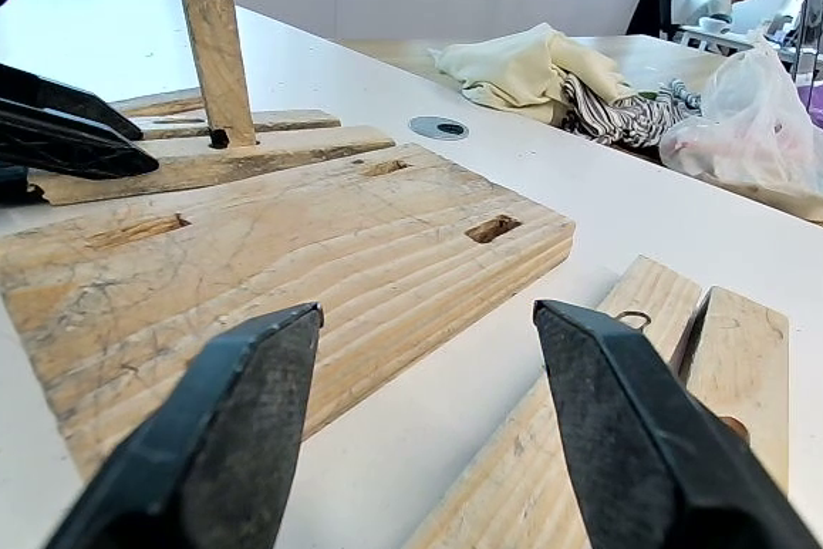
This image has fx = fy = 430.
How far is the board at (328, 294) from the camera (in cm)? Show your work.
Physical span ≈ 24.6 cm
Endpoints: (29, 355), (570, 246)
Span in the image = sqrt((570 - 29)^2 + (355 - 246)^2) = 552 px
Depth = focal length * physical span / span in the image = 430 * 24.6 / 552 = 19.2 cm
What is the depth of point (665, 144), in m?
0.480
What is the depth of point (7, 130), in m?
0.198
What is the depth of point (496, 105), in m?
0.504
